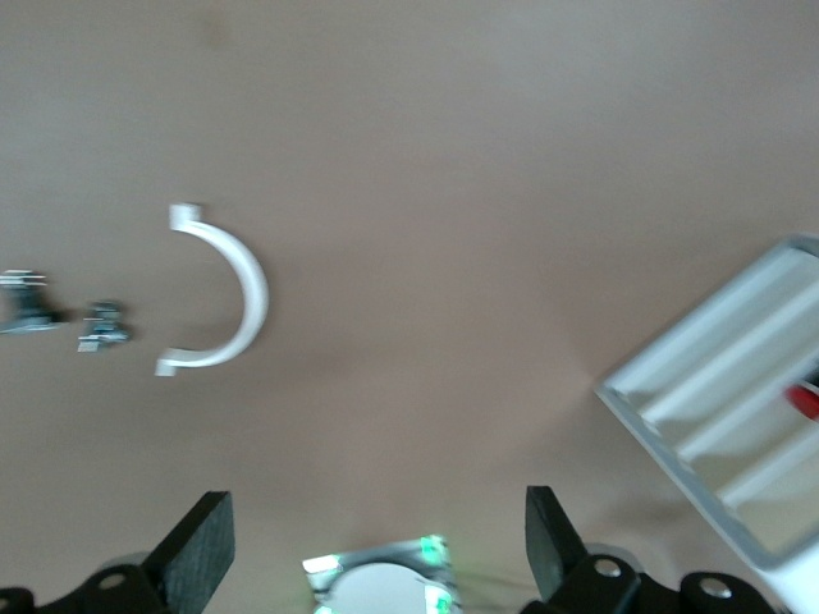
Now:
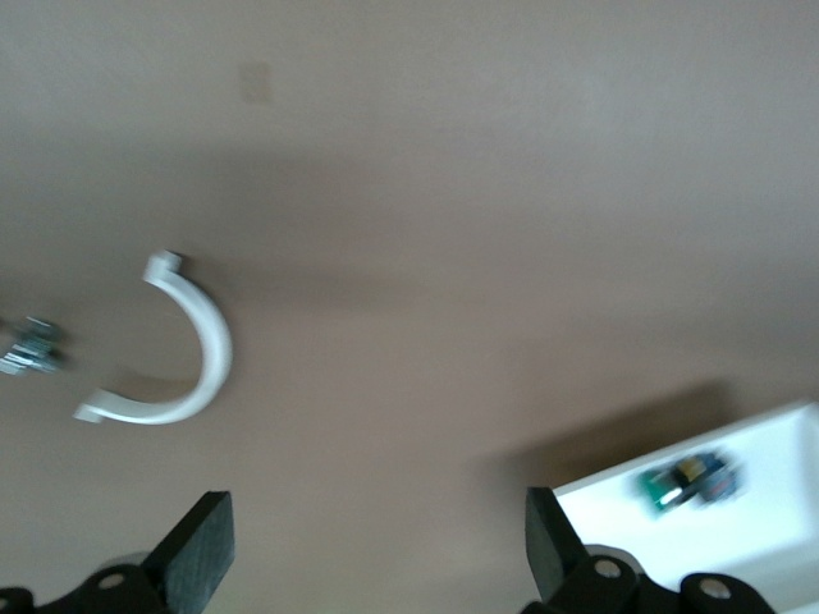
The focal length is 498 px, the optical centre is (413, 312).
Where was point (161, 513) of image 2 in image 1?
[249, 453]
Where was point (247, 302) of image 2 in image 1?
[265, 230]
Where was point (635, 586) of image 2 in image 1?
on the gripper
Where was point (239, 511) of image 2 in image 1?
[315, 432]
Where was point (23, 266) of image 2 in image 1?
[78, 255]
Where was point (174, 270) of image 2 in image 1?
[198, 219]
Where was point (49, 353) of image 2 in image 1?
[117, 326]
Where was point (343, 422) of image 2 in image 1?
[379, 319]
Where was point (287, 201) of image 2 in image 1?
[271, 128]
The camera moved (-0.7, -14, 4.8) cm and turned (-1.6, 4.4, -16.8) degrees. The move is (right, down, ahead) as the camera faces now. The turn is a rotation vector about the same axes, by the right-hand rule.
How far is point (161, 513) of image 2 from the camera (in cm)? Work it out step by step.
Match in image 1: (249, 453)
Lens distortion: small
Without the rotation = (249, 453) rotated by (1.6, -4.4, 16.8) degrees = (174, 382)
Parallax in y = 382 - 513 = -131 px
Pixels from centre = 382 - 312 = 70 px
Depth = (focal length * move down - pixels from centre * move ahead) / parallax = (498 * (-14) - 70 * 4.8) / (-131) = (-6972 - 336) / (-131) = -7308 / (-131) = 55.8 cm
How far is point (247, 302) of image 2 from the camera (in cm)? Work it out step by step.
Match in image 1: (265, 230)
Lens distortion: small
Without the rotation = (265, 230) rotated by (1.6, -4.4, 16.8) degrees = (255, 167)
Parallax in y = 167 - 302 = -135 px
Pixels from centre = 167 - 312 = -145 px
Depth = (focal length * move down - pixels from centre * move ahead) / parallax = (498 * (-14) - (-145) * 4.8) / (-135) = (-6972 - (-696)) / (-135) = -6276 / (-135) = 46.5 cm
